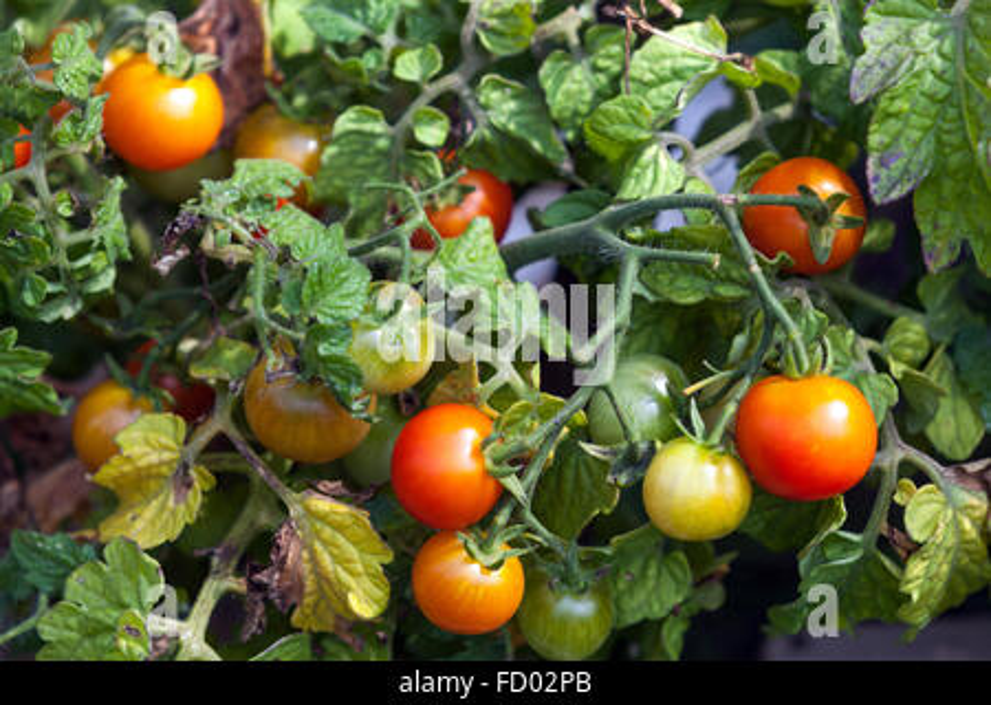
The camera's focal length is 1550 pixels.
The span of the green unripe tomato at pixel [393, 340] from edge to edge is 1.0 in.
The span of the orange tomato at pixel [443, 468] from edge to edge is 1.1 in.
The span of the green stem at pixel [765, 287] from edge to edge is 0.1 in.
